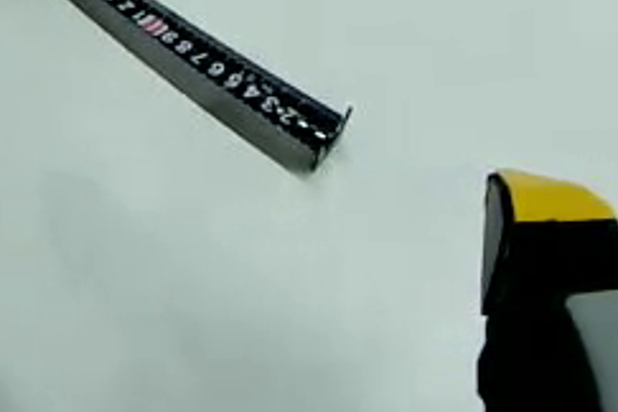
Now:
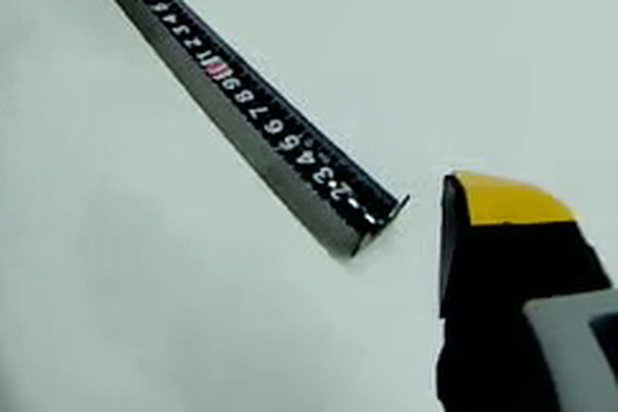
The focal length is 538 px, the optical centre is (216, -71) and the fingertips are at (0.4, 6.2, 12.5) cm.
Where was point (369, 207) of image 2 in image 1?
[318, 125]
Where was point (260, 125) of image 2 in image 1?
[203, 69]
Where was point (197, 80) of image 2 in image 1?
[136, 38]
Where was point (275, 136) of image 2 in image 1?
[219, 76]
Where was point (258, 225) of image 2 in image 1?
[213, 167]
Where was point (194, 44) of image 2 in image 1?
[128, 7]
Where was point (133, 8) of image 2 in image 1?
out of view
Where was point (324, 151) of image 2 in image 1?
[266, 83]
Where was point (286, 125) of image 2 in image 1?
[227, 66]
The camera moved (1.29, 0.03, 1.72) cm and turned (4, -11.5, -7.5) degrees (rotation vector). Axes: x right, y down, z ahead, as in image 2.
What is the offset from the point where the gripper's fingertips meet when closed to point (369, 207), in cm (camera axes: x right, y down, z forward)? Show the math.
In image 1: (318, 125)
Lens distortion: too large to triangulate
Depth ≈ 17.2 cm
Right of the camera ≈ 5.6 cm
Down from the camera ≈ 10.1 cm
From the fingertips = (right, down, depth) − fingertips = (5.6, 10.1, 17.2) − (0.4, 6.2, 12.5) = (5.2, 3.9, 4.7) cm
Between the fingers? no
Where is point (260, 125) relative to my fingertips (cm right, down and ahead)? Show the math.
In image 1: (203, 69)
Lens distortion: too large to triangulate
Depth ≈ 20.7 cm
Right of the camera ≈ 1.8 cm
Down from the camera ≈ 7.9 cm
From the fingertips = (right, down, depth) − fingertips = (1.8, 7.9, 20.7) − (0.4, 6.2, 12.5) = (1.4, 1.7, 8.2) cm
Between the fingers? no
